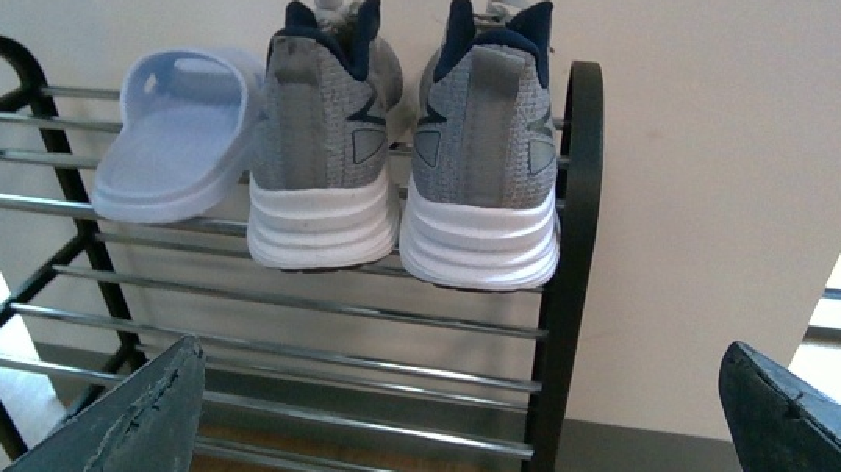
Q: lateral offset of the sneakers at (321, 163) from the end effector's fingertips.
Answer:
left: 2.1 inches
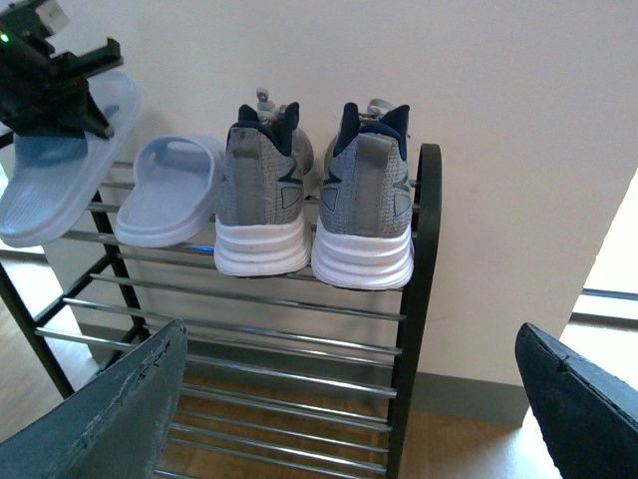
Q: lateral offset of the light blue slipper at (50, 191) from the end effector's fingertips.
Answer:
left: 10.7 inches
